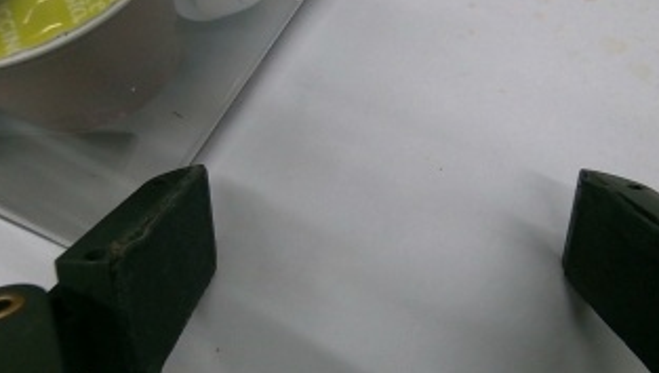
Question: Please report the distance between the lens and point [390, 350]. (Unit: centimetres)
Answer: 9.4 cm, roughly.

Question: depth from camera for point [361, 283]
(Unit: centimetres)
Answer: 10.0 cm.

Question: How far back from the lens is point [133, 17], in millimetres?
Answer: Its depth is about 77 mm.

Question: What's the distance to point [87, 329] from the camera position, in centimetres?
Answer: Around 6.3 cm.

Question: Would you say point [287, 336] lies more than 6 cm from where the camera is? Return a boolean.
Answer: true

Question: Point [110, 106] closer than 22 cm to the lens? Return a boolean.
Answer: true

